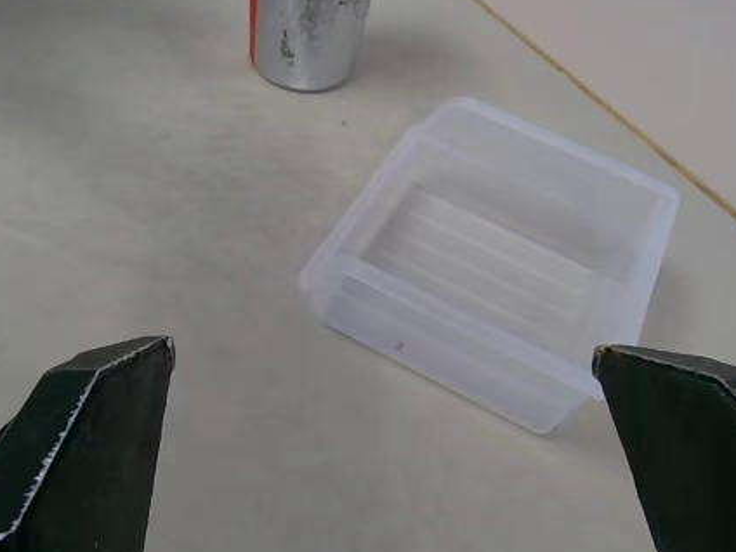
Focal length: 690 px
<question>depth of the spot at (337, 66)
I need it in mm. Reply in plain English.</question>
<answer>In camera coordinates, the spot at (337, 66) has a depth of 320 mm.</answer>
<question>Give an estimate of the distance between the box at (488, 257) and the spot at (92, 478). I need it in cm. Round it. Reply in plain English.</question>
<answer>The box at (488, 257) and the spot at (92, 478) sit about 23 cm from each other.</answer>
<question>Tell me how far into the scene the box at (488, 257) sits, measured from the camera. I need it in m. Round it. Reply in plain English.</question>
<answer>Looking through the camera, the box at (488, 257) is about 0.28 m away.</answer>
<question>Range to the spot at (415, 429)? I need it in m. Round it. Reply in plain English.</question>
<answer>In this image, the depth of the spot at (415, 429) is roughly 0.23 m.</answer>
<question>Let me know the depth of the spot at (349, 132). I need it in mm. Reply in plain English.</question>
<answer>The range from the camera to the spot at (349, 132) is 314 mm.</answer>
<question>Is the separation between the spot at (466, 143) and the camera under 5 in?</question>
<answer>No.</answer>
